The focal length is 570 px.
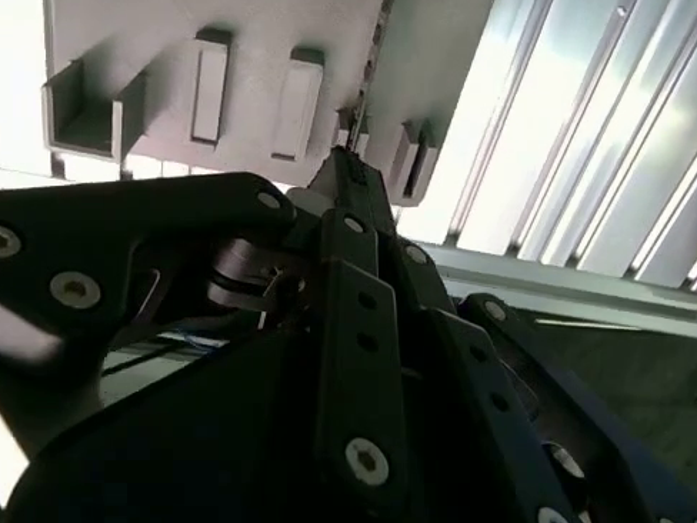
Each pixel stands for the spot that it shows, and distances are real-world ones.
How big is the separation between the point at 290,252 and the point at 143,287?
0.100ft

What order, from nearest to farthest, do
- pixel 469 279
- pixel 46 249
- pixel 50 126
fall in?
pixel 46 249, pixel 50 126, pixel 469 279

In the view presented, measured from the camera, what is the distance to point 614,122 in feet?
1.017

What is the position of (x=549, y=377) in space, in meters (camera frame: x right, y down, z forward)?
(0.038, 0.022, 0.113)

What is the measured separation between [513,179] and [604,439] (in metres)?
0.246

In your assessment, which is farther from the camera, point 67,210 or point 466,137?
point 466,137

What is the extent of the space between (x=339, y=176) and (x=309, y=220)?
1.14 inches

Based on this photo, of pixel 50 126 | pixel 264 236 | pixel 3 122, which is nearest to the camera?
pixel 264 236

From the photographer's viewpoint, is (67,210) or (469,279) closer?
(67,210)

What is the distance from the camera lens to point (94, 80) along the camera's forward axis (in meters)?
0.280

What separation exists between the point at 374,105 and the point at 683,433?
5.980 ft

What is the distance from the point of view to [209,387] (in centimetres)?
7.6

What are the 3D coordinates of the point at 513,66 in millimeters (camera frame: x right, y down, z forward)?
(84, -100, 290)

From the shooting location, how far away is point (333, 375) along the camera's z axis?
7.8 centimetres

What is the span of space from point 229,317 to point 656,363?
5.578 ft

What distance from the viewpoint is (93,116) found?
28.5cm

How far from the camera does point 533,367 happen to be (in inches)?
4.57

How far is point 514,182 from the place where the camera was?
0.330 metres

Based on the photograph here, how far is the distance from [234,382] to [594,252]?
12.91 inches

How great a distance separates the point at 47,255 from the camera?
0.076 metres

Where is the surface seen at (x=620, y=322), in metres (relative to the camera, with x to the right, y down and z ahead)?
(0.181, 0.040, 0.393)

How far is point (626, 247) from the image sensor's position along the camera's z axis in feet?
1.175
